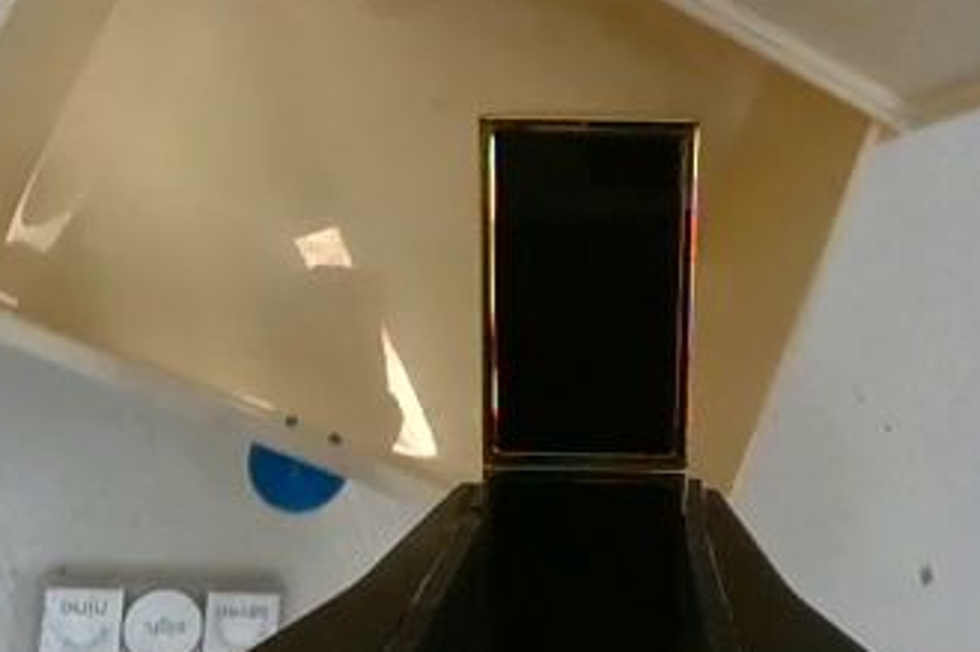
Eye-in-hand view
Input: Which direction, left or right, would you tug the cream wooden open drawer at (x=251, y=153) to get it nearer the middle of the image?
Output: right
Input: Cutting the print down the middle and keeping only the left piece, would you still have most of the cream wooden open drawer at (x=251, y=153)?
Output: yes
